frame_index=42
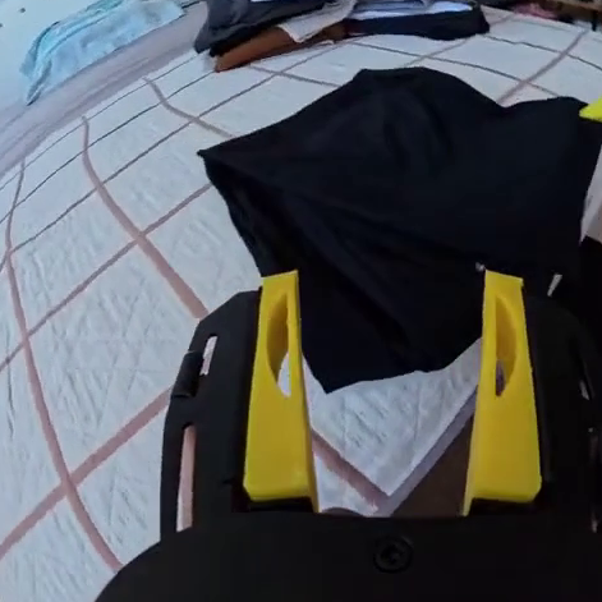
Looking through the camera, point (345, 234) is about 0.307 meters away.
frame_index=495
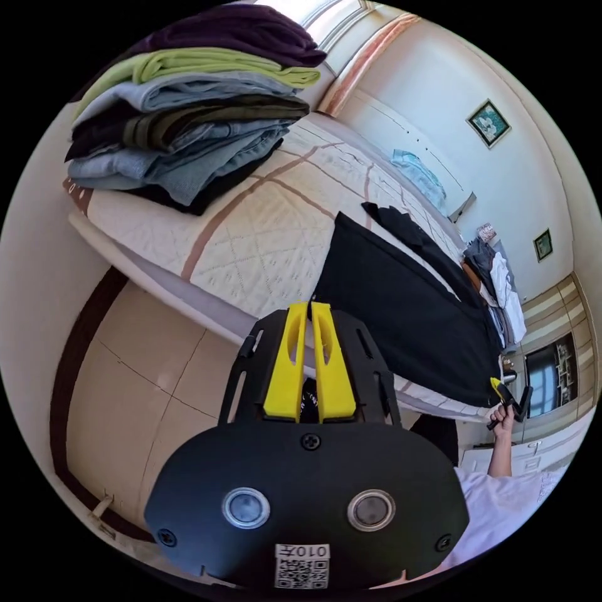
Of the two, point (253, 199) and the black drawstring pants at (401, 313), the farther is the black drawstring pants at (401, 313).
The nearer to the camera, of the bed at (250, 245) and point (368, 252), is the bed at (250, 245).
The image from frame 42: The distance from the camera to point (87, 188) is 0.521 meters.
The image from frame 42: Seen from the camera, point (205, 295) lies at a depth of 0.326 meters.
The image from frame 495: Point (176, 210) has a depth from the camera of 0.152 meters.
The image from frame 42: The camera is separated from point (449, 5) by 0.539 meters.
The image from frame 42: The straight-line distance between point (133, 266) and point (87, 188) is 0.259 meters.
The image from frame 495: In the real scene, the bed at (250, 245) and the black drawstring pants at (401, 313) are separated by 0.226 meters, point to point.
